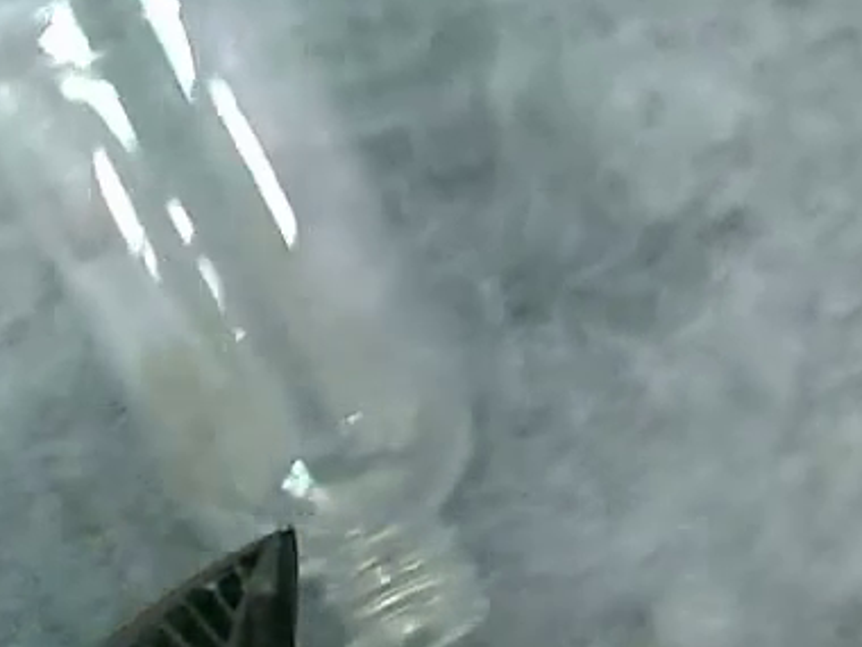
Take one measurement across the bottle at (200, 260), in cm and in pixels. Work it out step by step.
Real span ≈ 4.7 cm
Edges: (86, 319), (361, 179)
Apparent span = √((361 − 86)² + (319 − 179)²) = 309 px
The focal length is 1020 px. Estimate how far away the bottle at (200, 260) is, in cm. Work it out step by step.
Distance from the camera = focal length × real span / apparent span = 1020 × 4.7 / 309 = 15.5 cm
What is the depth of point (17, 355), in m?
0.15
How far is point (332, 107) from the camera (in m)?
0.16
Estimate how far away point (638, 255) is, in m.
0.16
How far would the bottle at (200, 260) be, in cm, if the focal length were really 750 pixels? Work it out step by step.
Distance from the camera = focal length × real span / apparent span = 750 × 4.7 / 309 = 11.4 cm
